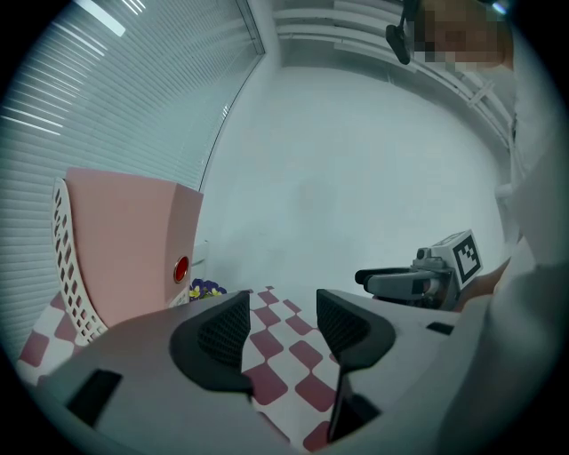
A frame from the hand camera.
Operator: How far away from the viewer does the surface at column 269, row 296 sit?
Robot: It's about 20.5 in away.
Operator: Can you see whether the surface at column 315, row 192 or the surface at column 339, row 315 is farther from the camera?
Robot: That would be the surface at column 315, row 192.
Operator: Judging from the image, how far is the surface at column 341, row 261 from the surface at column 321, row 200?
Robot: 15.3 in or so.
Operator: Judging from the image, how far is the surface at column 269, row 296 from the surface at column 221, row 152?
Robot: My estimate is 31.7 in.
Operator: What's the depth of the surface at column 341, row 261 in this frame?
Robot: 29.6 in, roughly.
Operator: How far away from the viewer does the surface at column 314, row 270 sit?
Robot: Approximately 31.1 in.
Operator: I'm checking: the surface at column 321, row 200 further than 20 in from the camera? Return a boolean.
Robot: True
